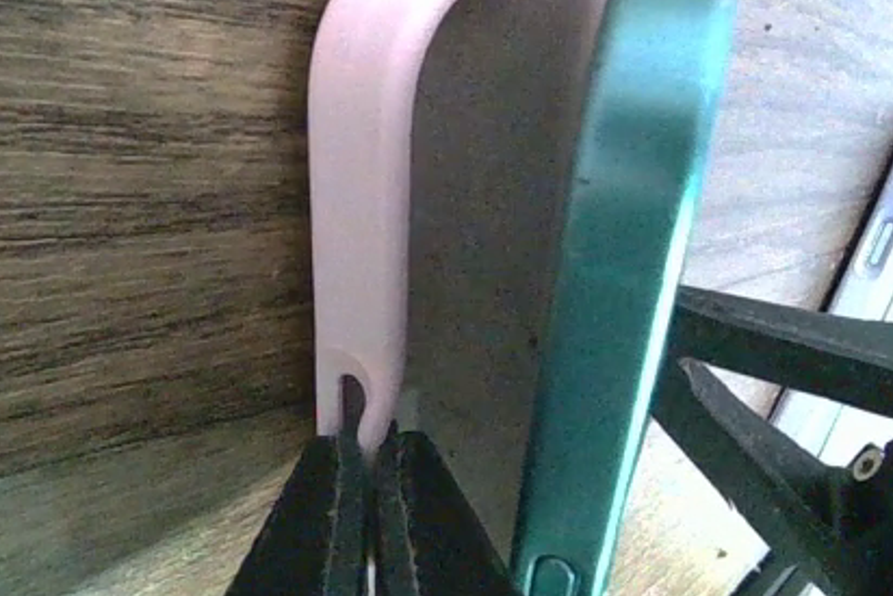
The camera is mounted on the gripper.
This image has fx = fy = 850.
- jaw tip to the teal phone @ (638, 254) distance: 5 cm
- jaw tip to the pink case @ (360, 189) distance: 4 cm
